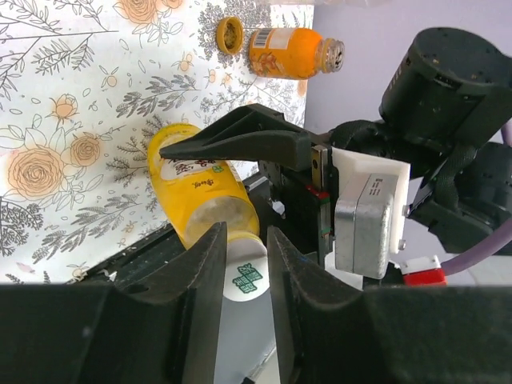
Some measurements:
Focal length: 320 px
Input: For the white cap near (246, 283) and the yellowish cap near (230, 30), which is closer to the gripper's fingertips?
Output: the white cap
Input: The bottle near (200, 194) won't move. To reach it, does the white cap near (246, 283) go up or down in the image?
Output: up
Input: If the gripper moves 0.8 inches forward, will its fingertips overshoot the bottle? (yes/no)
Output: no
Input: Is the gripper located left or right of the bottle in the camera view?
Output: right
